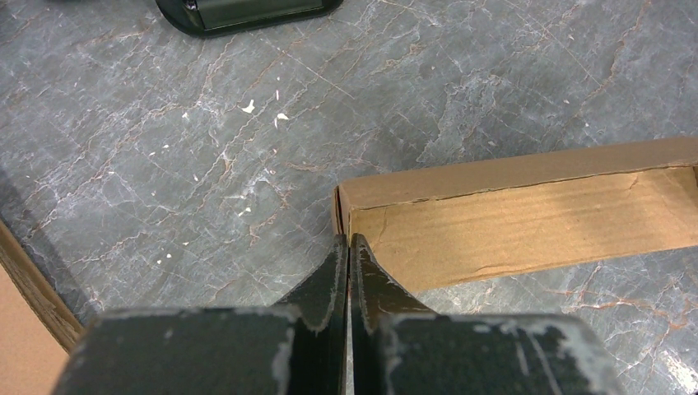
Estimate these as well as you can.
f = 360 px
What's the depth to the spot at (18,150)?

24.5 cm

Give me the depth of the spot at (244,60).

26.7 cm

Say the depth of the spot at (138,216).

24.3 cm

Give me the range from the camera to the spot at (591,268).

25.7 cm

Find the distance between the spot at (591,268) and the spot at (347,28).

25.7 cm

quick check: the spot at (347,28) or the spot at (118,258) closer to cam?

the spot at (118,258)

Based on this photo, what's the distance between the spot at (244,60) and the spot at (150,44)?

7.2 cm

